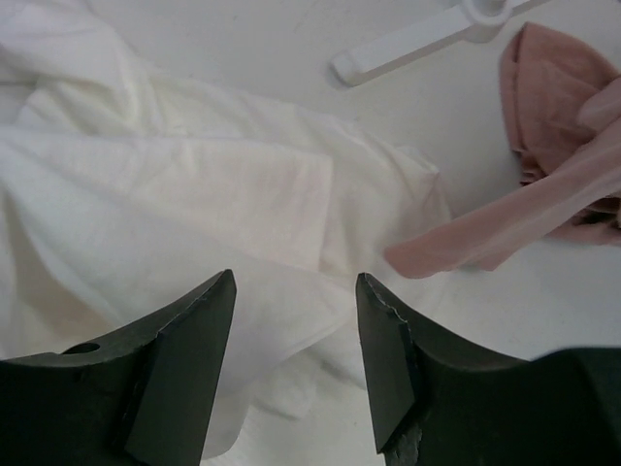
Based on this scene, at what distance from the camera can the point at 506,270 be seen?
1.196 feet

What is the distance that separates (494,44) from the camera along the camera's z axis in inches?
16.51

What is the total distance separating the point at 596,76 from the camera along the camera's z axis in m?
0.397

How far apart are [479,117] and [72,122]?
404 millimetres

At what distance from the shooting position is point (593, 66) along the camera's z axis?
0.397 meters

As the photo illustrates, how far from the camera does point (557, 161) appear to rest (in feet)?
1.209

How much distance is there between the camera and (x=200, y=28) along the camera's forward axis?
0.385 metres

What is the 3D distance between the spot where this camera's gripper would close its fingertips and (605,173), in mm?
146

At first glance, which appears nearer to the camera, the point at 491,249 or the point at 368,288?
the point at 368,288

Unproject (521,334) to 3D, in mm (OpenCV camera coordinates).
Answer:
(198, 90, 353)

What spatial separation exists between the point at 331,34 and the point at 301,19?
3.5cm

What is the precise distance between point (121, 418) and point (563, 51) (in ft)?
1.675

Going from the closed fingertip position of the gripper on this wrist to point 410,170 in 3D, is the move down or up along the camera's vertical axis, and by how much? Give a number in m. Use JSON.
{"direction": "up", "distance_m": 0.084}

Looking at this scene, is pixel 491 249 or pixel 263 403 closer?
pixel 491 249

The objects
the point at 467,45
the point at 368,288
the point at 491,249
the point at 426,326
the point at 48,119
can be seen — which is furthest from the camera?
the point at 467,45

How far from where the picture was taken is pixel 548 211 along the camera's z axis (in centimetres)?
19.8

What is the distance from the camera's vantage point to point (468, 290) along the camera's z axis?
0.357 meters

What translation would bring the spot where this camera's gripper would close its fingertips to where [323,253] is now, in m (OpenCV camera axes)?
(0.018, -0.003, 0.200)

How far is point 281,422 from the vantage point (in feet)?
1.038

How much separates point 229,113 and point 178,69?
70 mm

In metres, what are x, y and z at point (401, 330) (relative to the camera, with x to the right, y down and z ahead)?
(0.021, 0.021, 0.088)

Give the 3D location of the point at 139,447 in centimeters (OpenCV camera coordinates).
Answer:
(-3.3, 4.0, 7.3)

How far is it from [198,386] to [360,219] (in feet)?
0.898

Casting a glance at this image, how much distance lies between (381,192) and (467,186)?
89 millimetres

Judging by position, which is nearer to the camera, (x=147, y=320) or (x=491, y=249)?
(x=147, y=320)

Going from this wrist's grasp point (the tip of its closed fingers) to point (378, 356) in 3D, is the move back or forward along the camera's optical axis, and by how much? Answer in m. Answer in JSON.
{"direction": "back", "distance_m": 0.043}

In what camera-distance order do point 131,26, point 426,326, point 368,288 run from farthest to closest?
point 131,26 → point 368,288 → point 426,326
